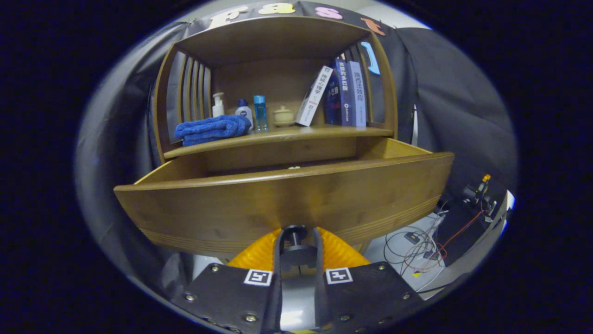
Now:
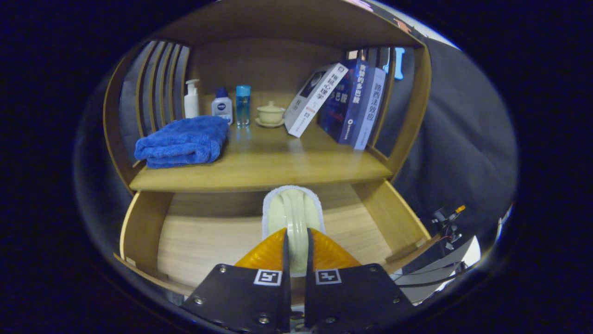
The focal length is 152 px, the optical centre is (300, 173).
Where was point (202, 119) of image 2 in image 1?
[228, 115]
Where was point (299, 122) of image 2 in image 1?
[306, 113]
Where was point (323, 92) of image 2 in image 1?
[318, 88]
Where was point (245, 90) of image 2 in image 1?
[260, 98]
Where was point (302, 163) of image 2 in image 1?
[310, 131]
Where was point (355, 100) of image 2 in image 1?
[344, 88]
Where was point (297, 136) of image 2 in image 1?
[307, 125]
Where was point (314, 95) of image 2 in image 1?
[312, 91]
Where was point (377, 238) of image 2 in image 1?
hidden
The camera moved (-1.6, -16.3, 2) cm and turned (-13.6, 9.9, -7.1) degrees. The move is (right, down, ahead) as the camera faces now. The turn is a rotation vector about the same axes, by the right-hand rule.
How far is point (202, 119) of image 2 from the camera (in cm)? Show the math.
Same point in image 1: (228, 115)
Lens distortion: too large to triangulate
Depth by eye: about 27.2 cm
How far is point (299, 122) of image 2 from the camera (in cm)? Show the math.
Same point in image 1: (306, 113)
Lens distortion: too large to triangulate
Depth by eye: about 34.8 cm
